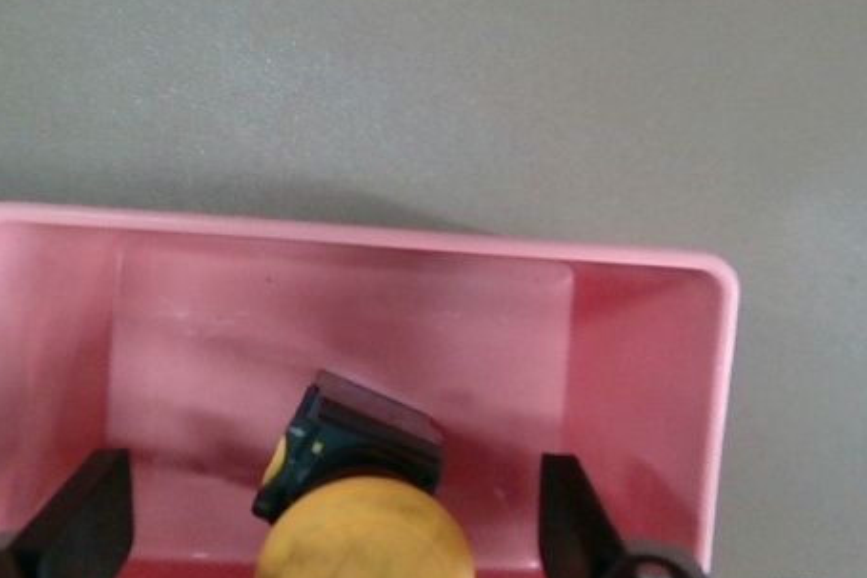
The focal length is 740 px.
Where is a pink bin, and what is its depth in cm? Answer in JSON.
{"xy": [168, 336], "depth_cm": 20.0}
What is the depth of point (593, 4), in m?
0.21
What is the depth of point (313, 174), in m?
0.20
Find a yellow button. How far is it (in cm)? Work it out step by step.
Location: (368, 567)
Edges: (258, 569), (473, 569)
Size in pixels = 473 - 258 = 215 px
Physical size ≈ 3.7 cm
Distance from the camera = focal length × physical size / size in pixels = 740 × 3.7 / 215 = 12.7 cm
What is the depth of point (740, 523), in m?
0.22
